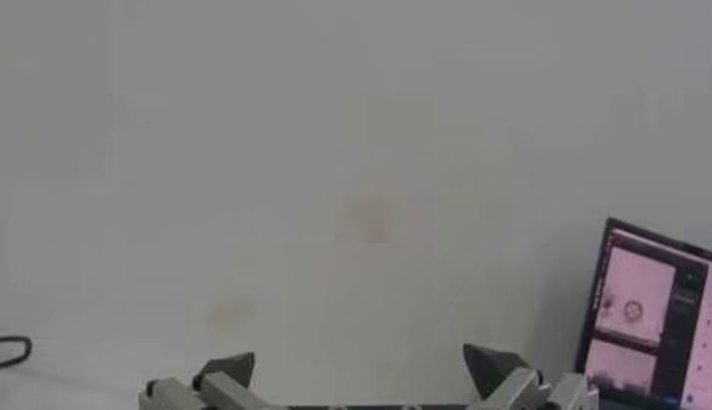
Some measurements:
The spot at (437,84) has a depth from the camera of 29.4 in.
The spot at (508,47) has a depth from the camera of 30.3 in.
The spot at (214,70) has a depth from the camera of 26.9 in.
